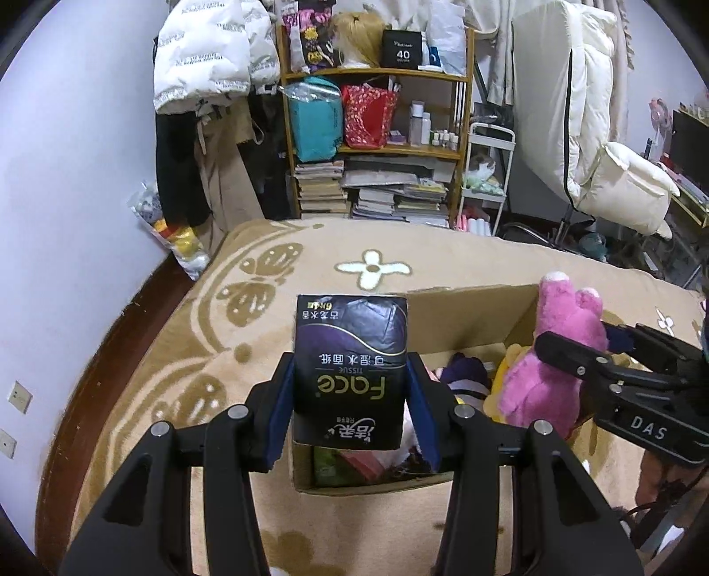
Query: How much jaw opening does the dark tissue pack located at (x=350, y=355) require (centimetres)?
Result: approximately 4.3 cm
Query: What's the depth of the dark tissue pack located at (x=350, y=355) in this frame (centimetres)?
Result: approximately 10.3 cm
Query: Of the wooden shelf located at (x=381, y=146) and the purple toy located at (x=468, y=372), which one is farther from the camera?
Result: the wooden shelf
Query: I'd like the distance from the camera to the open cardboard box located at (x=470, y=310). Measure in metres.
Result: approximately 0.245 m
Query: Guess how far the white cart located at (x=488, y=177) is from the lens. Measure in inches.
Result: approximately 38.0 in
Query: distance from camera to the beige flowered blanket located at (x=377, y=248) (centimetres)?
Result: approximately 46.8 cm
